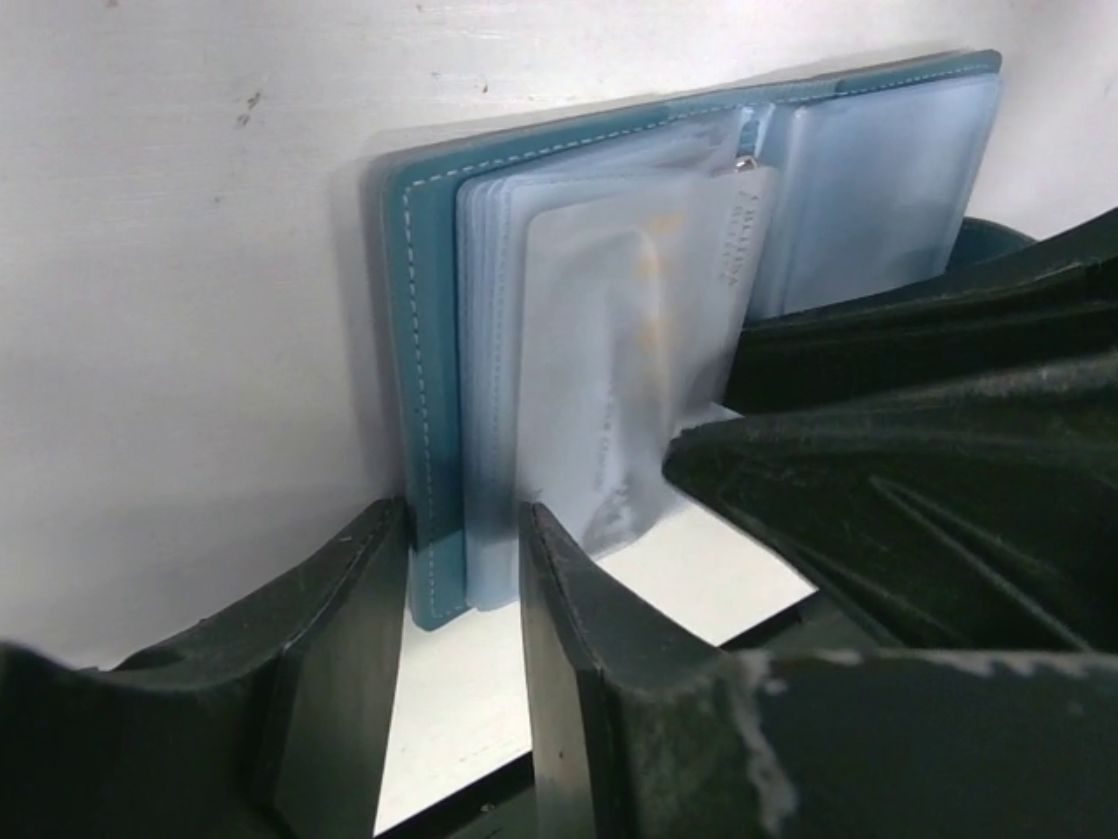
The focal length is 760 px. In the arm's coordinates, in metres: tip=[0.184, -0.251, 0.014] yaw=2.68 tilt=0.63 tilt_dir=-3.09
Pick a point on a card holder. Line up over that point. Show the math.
Card holder: pixel (428, 175)
Going straight down, the gripper lands at: (463, 512)
Error right in the picture ≈ -0.003 m
Error up in the picture ≈ 0.065 m
Picture right, in the arm's axes = (cos(yaw), sin(yaw)) = (cos(2.68), sin(2.68)) = (-0.895, 0.445)
Picture up, in the arm's axes = (-sin(yaw), cos(yaw)) = (-0.445, -0.895)
Move = error right × picture right + error up × picture up = -0.003 × (-0.895, 0.445) + 0.065 × (-0.445, -0.895) = (-0.026, -0.060) m
Target = tip + move = (0.184, -0.251) + (-0.026, -0.060) = (0.158, -0.311) m
Distance to move = √((-0.026)² + (-0.060)²) = 0.065 m
Lined up before the move (within 0.02 m)? 0.065 ≥ 0.02, so no
